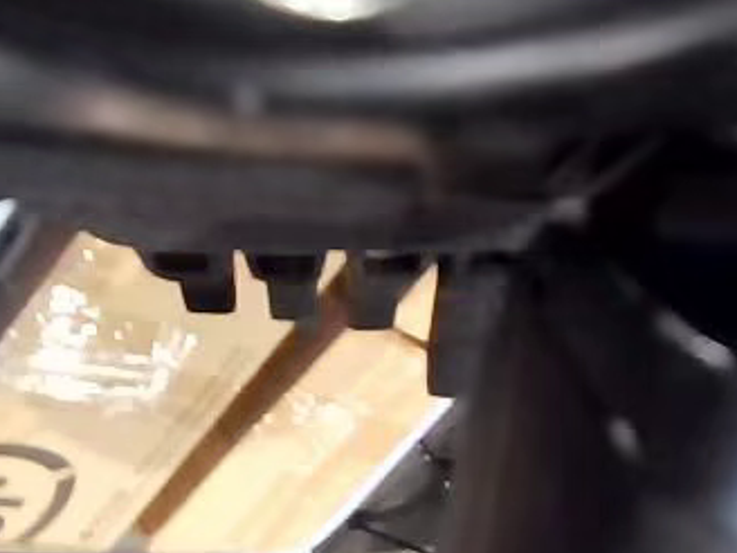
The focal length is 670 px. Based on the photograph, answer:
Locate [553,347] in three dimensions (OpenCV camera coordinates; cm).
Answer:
(1.4, 0.6, 5.2)

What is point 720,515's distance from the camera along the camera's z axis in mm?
39

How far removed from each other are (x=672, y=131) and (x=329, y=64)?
25 mm

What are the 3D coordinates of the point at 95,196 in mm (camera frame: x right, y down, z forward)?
(-26, -7, 64)

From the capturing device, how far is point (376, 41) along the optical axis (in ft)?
0.153

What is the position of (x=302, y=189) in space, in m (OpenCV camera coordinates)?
(-0.006, -0.007, 0.060)

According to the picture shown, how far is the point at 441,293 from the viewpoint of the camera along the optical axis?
12.1 centimetres

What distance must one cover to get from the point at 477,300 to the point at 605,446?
0.070 meters

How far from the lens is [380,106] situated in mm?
49

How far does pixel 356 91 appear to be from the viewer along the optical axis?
4.8 cm

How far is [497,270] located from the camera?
0.106 meters

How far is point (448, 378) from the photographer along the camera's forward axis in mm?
133

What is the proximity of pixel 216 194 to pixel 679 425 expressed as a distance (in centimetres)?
4.3

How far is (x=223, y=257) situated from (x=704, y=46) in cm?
7.7

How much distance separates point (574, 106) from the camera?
0.159 ft

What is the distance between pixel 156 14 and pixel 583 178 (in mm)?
34

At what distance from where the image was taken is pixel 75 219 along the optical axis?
7.1 centimetres
